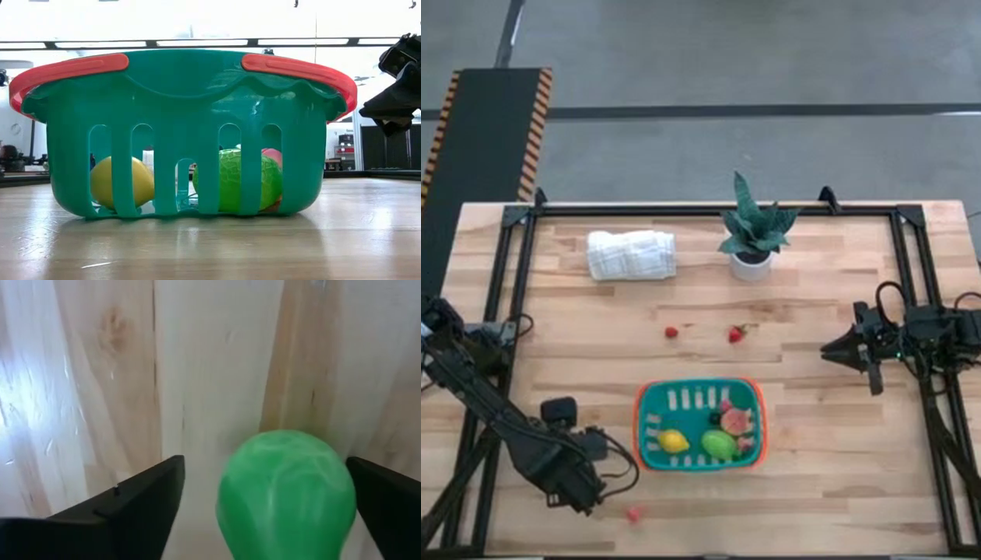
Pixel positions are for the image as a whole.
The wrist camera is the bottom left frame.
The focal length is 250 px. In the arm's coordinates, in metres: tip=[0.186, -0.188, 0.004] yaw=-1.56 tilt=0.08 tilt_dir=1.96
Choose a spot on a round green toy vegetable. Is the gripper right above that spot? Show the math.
Round green toy vegetable: pixel (287, 497)
Going straight down, the gripper lands at: (267, 467)
Offset right in the image ≈ 0.007 m
Offset up in the image ≈ 0.002 m
Image right, in the arm's axes = (cos(yaw), sin(yaw)) = (cos(-1.56), sin(-1.56)) = (0.011, -1.000)
Image up, in the arm's axes = (-sin(yaw), cos(yaw)) = (1.000, 0.011)
Move = offset right * image right + offset up * image up = 0.007 * (0.011, -1.000) + 0.002 * (1.000, 0.011) = (0.002, -0.007) m
Goal = tip + move = (0.186, -0.188) + (0.002, -0.007) = (0.188, -0.195) m
Length of the move = sqrt(0.002^2 + (-0.007)^2) = 0.007 m
Lined up (within 0.02 m)? 0.007 < 0.02, so yes
